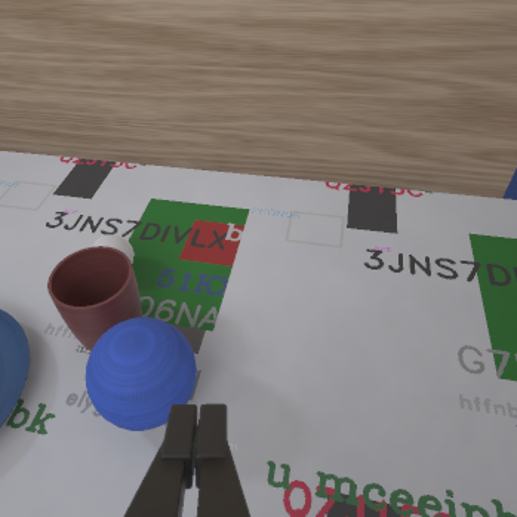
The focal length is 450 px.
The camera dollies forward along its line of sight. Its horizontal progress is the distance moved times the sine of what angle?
about 43°
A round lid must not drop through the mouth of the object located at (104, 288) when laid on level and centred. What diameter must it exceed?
about 51 mm
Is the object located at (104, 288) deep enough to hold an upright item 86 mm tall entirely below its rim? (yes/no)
no
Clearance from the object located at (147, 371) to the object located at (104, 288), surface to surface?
about 9 mm
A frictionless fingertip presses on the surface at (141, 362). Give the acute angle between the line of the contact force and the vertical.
about 23°
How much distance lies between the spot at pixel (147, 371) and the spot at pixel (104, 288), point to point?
about 119 mm
